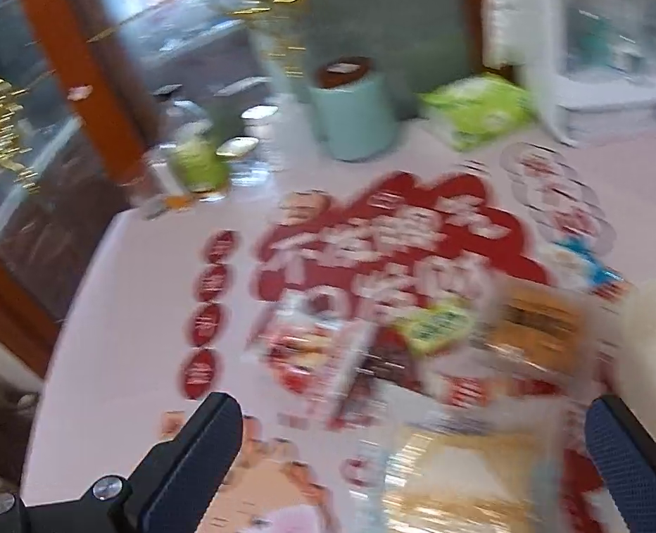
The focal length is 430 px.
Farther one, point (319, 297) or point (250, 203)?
point (250, 203)
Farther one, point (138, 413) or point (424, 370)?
point (138, 413)
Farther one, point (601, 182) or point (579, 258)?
point (601, 182)
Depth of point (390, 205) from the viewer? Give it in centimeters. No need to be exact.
roughly 55 centimetres
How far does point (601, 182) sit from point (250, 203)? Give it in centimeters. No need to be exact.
roughly 50 centimetres
